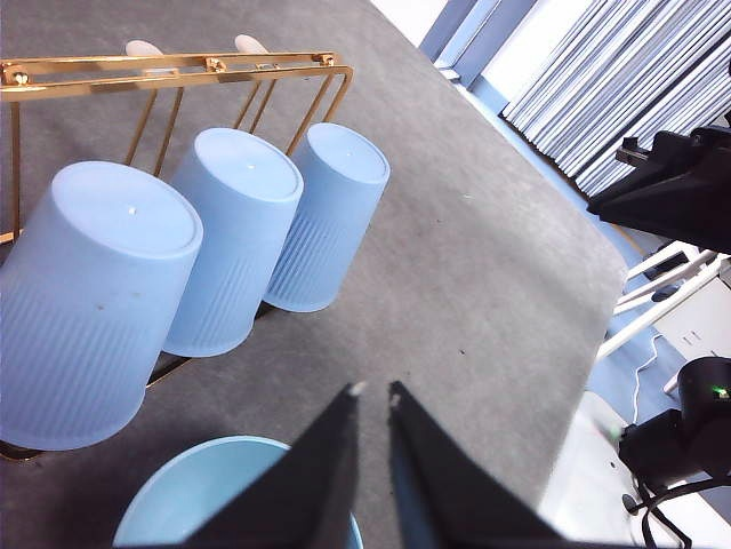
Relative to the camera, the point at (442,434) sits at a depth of ten centimetres.
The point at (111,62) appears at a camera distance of twenty-one centimetres.
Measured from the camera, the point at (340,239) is thirty-two centimetres away.
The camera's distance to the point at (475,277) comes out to sixty centimetres.
